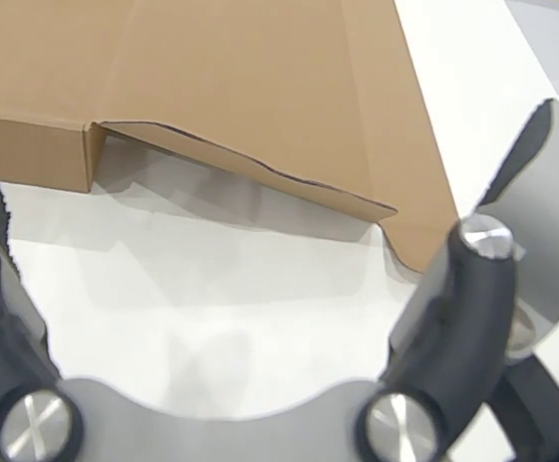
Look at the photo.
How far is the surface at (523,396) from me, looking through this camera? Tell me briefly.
Close to 0.084 m.
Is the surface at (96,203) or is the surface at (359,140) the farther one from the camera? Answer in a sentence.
The surface at (359,140) is deeper.
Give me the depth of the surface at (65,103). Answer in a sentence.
The camera is 0.340 m from the surface at (65,103).
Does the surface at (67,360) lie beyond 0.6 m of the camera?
no
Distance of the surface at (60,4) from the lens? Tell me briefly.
Close to 0.390 m.
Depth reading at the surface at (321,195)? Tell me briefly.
0.299 m from the camera.
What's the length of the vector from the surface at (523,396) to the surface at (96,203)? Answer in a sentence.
My estimate is 0.279 m.
